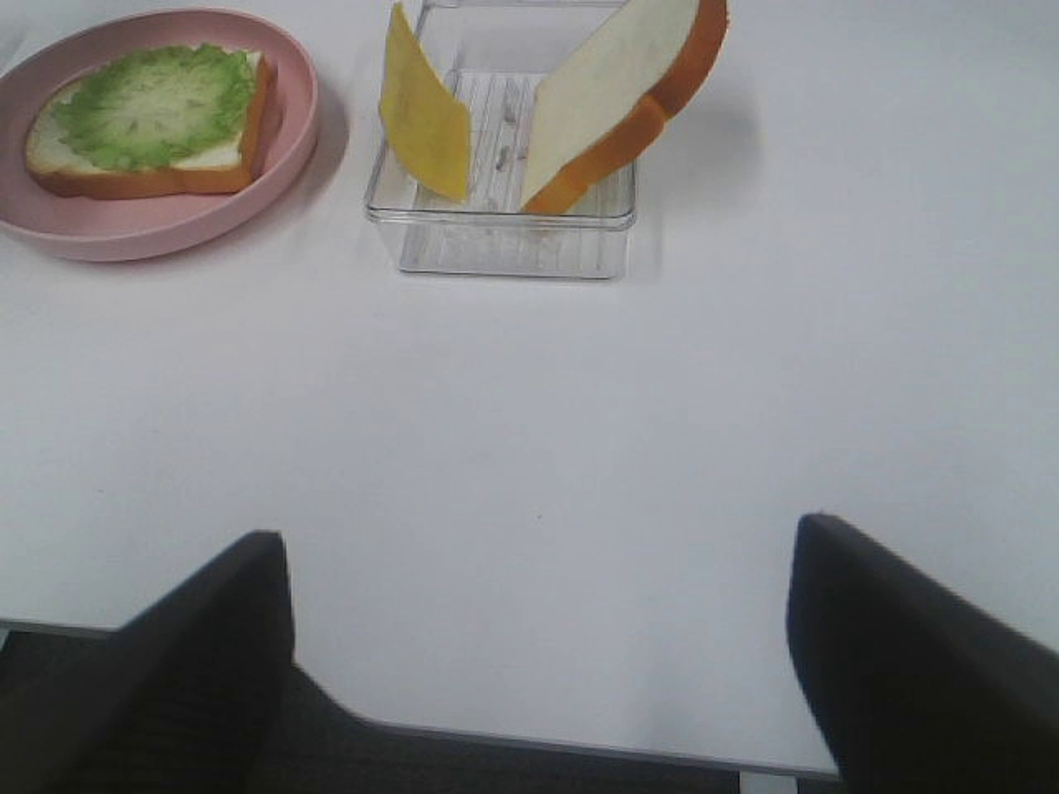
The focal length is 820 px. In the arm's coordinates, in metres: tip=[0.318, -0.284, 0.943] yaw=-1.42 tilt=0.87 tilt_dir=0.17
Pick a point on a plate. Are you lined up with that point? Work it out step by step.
Plate: pixel (78, 227)
Where the gripper would land, going straight down: (526, 733)
Error right in the picture ≈ -0.250 m
Error up in the picture ≈ 0.265 m
Picture right, in the arm's axes = (cos(yaw), sin(yaw)) = (cos(-1.42), sin(-1.42)) = (0.150, -0.989)
Picture up, in the arm's axes = (-sin(yaw), cos(yaw)) = (0.989, 0.150)
Move = error right * picture right + error up * picture up = -0.250 * (0.150, -0.989) + 0.265 * (0.989, 0.150) = (0.225, 0.287) m
New position = tip + move = (0.318, -0.284) + (0.225, 0.287) = (0.543, 0.003) m
Distance to move = sqrt(0.225^2 + 0.287^2) = 0.365 m
Lined up (within 0.02 m)? 0.365 >= 0.02, so no
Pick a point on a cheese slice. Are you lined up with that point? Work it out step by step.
Cheese slice: pixel (424, 119)
Where the gripper would land, going straight down: (526, 733)
Error right in the picture ≈ -0.056 m
Error up in the picture ≈ 0.310 m
Picture right, in the arm's axes = (cos(yaw), sin(yaw)) = (cos(-1.42), sin(-1.42)) = (0.150, -0.989)
Picture up, in the arm's axes = (-sin(yaw), cos(yaw)) = (0.989, 0.150)
Move = error right * picture right + error up * picture up = -0.056 * (0.150, -0.989) + 0.310 * (0.989, 0.150) = (0.298, 0.102) m
New position = tip + move = (0.318, -0.284) + (0.298, 0.102) = (0.616, -0.182) m
Distance to move = sqrt(0.298^2 + 0.102^2) = 0.315 m
Lined up (within 0.02 m)? 0.315 >= 0.02, so no
